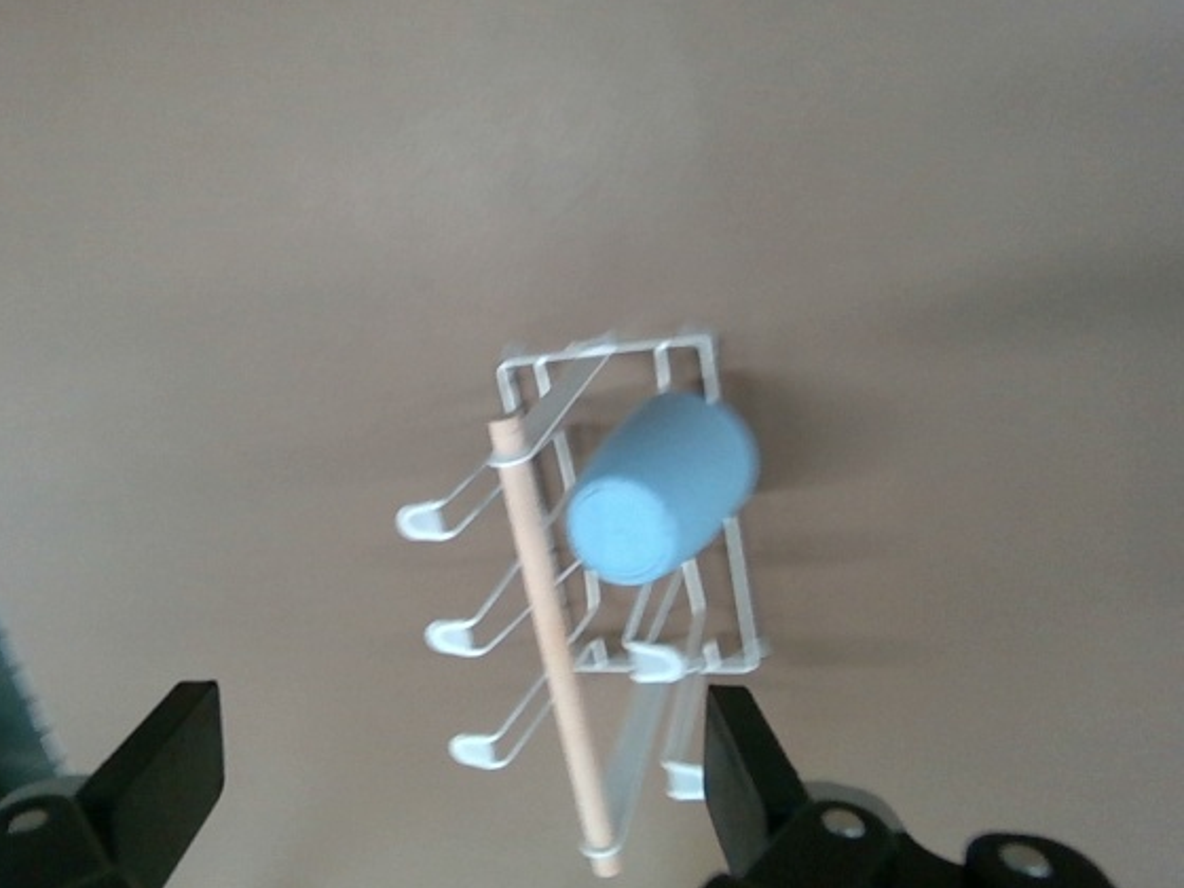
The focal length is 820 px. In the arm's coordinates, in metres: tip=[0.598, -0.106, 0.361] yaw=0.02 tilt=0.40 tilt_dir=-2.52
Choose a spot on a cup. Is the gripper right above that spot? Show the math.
Cup: pixel (658, 491)
Where the gripper would land: (695, 349)
Offset right in the picture ≈ 0.005 m, after correcting for the viewing angle (in raw pixels, the point is left of the landing spot)
Offset up in the picture ≈ -0.028 m
Picture right, in the arm's axes = (cos(yaw), sin(yaw)) = (cos(0.02), sin(0.02)) = (1.000, 0.020)
Picture up, in the arm's axes = (-sin(yaw), cos(yaw)) = (-0.020, 1.000)
Move = offset right × picture right + offset up × picture up = 0.005 × (1.000, 0.020) + (-0.028) × (-0.020, 1.000) = (0.006, -0.028) m
Target = tip + move = (0.598, -0.106) + (0.006, -0.028) = (0.604, -0.134) m
Distance to move = √(0.006² + (-0.028)²) = 0.029 m
Lined up (within 0.02 m)? 0.029 ≥ 0.02, so no
